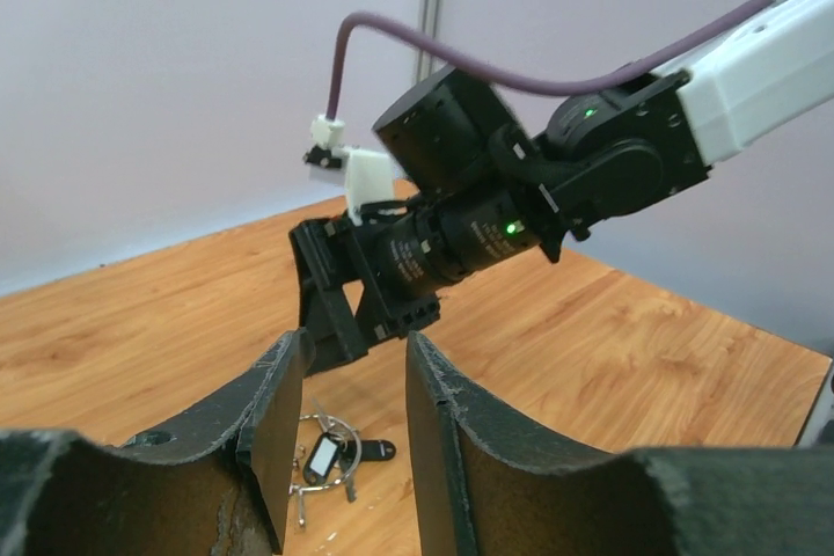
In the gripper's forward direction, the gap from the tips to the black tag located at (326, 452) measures 0.07 m.
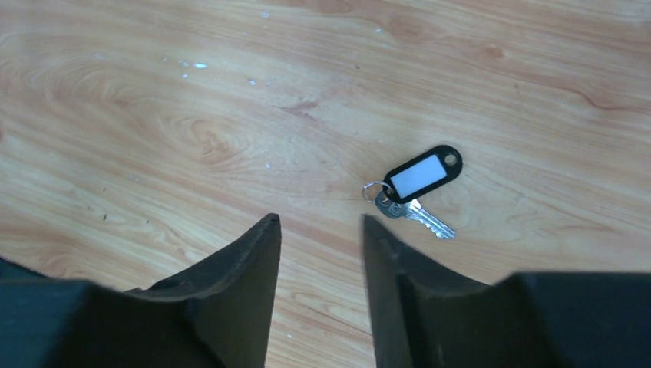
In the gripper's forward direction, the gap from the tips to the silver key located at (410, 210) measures 0.03 m.
